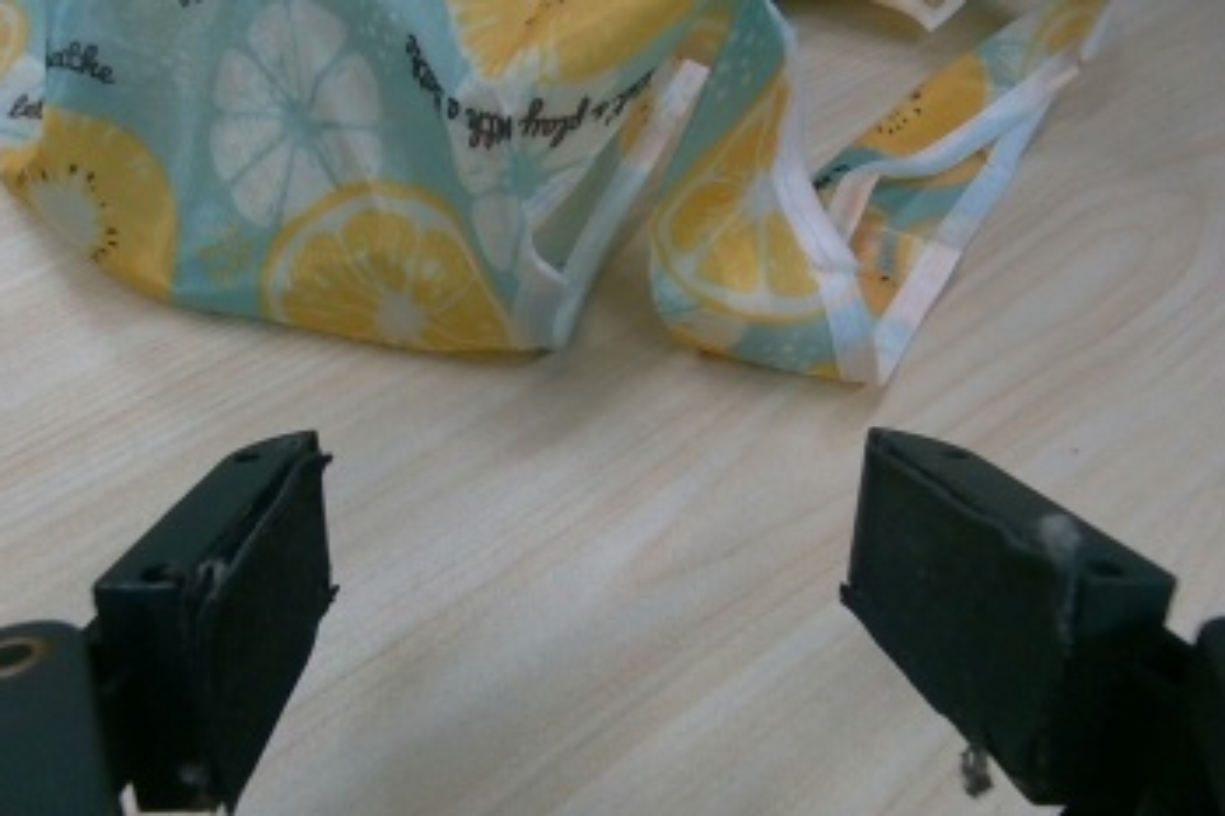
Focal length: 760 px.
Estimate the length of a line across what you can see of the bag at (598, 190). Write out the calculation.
True span ≈ 22.4 cm
Edges: (12, 190), (1002, 190)
Span in pixels = 1002 - 12 = 990 px
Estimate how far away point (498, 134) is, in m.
0.12
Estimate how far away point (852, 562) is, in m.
0.10
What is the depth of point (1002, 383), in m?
0.16
